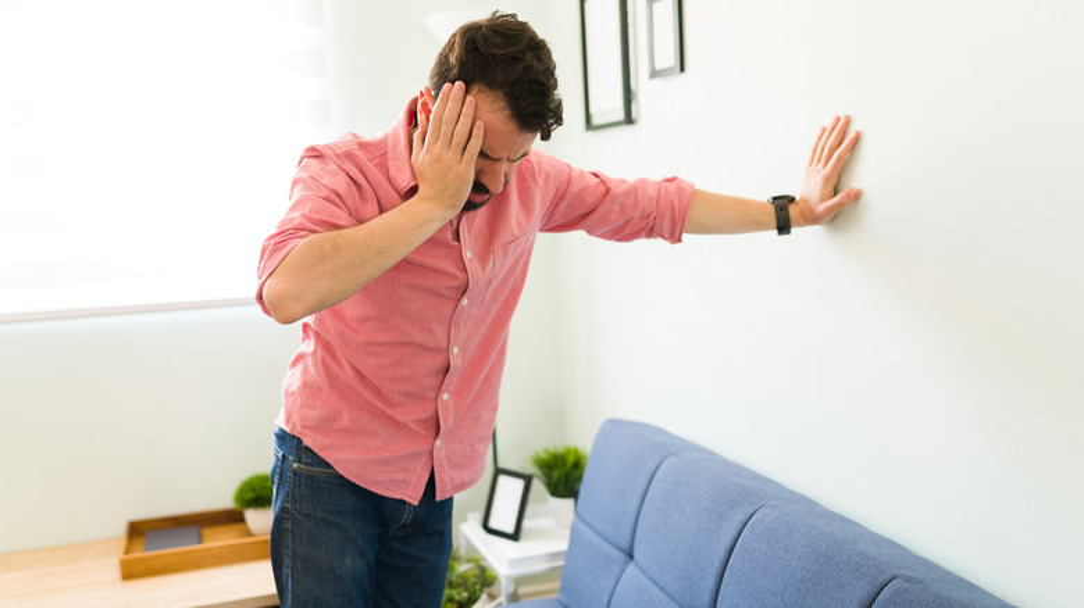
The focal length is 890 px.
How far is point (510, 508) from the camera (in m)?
2.521
